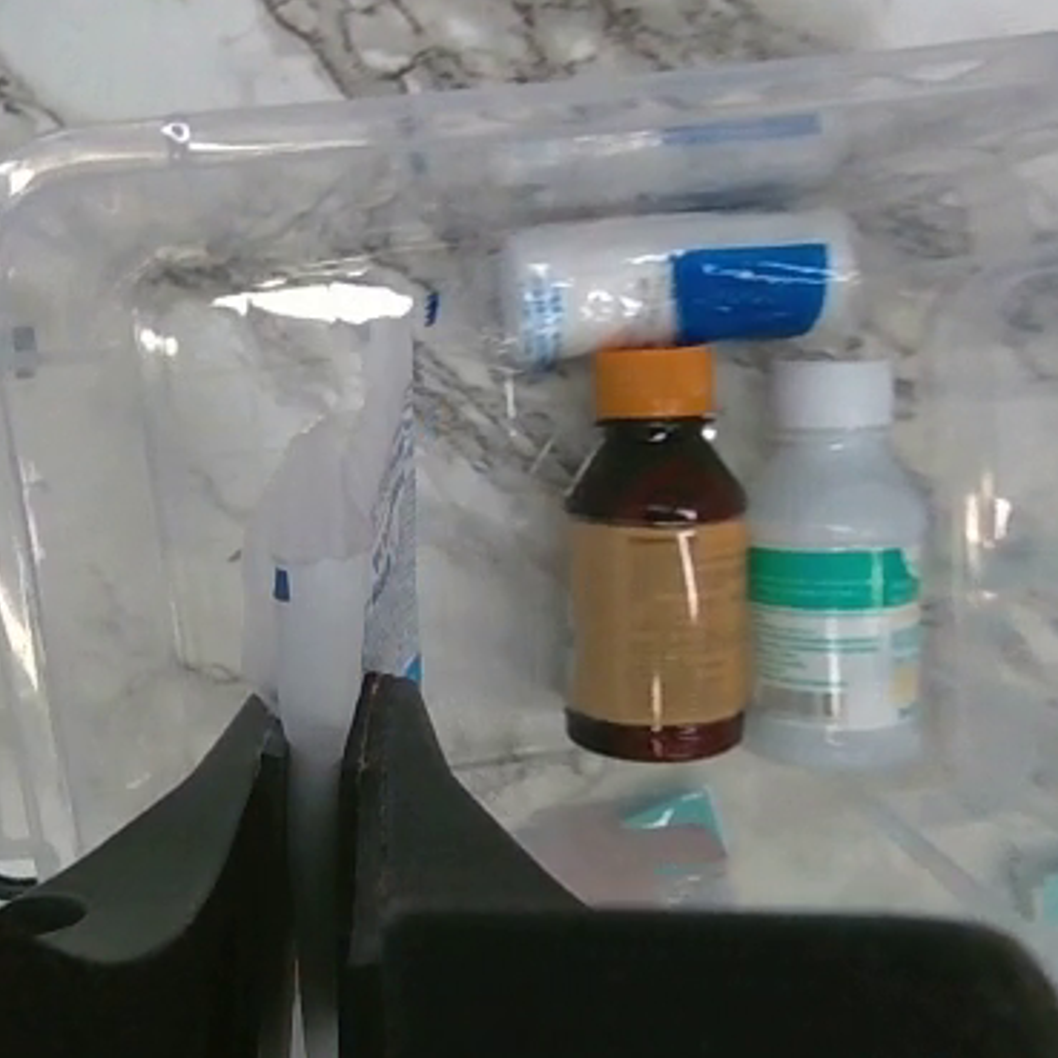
When the brown bottle at pixel (x=655, y=506) is spotted before the white bottle at pixel (x=832, y=506) during a straight side-to-side glance across the photo, toward which side, left or right, is the glance moving?
Right.
If a person has spotted the white bottle at pixel (x=832, y=506), is looking rightward in the picture the right advice for finding the orange cap at pixel (x=643, y=382)?
No.
